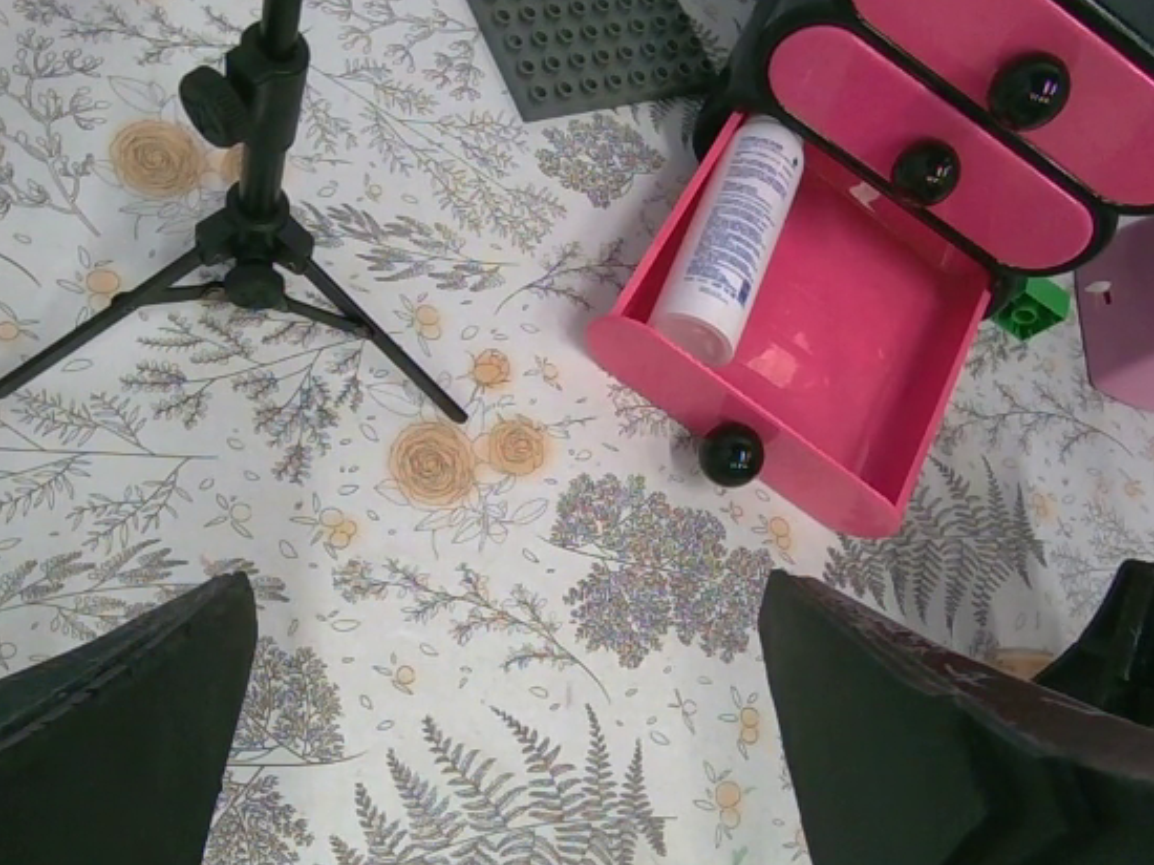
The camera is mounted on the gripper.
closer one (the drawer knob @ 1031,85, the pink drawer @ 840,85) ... drawer knob
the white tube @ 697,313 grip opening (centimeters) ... 4.0
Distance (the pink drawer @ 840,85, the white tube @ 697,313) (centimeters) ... 12.9
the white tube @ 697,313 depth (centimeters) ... 41.0
